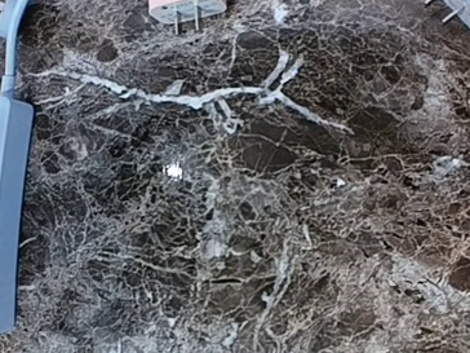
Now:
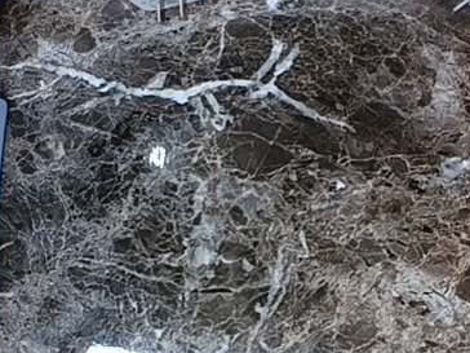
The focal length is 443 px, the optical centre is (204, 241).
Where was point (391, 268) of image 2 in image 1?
[388, 259]
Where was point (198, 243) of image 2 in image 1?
[210, 237]
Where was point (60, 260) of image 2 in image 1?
[80, 254]
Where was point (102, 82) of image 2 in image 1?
[123, 89]
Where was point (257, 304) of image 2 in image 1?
[264, 293]
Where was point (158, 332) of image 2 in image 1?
[171, 321]
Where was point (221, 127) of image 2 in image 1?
[232, 130]
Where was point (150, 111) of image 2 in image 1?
[167, 116]
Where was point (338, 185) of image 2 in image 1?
[339, 182]
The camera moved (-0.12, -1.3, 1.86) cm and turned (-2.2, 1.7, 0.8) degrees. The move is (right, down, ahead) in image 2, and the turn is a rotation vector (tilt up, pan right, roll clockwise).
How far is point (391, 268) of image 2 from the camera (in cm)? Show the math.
Same point in image 1: (388, 259)
Lens distortion: too large to triangulate
Depth by eye ≈ 19.3 cm
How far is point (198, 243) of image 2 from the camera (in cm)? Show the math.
Same point in image 1: (210, 237)
Lens distortion: small
Corrected for the turn = (210, 237) rotated by (2.2, -1.7, -0.8) degrees = (197, 220)
Disparity in y = 220 - 243 = -23 px
Pixels from centre = 220 - 241 = -21 px
Depth = (focal length × move down - pixels from centre × move ahead) / disparity = (443 × (-1.3) - (-21) × 1.86) / (-23) = (-575.9 - (-39.06)) / (-23) = -536.84 / (-23) = 23.3 cm
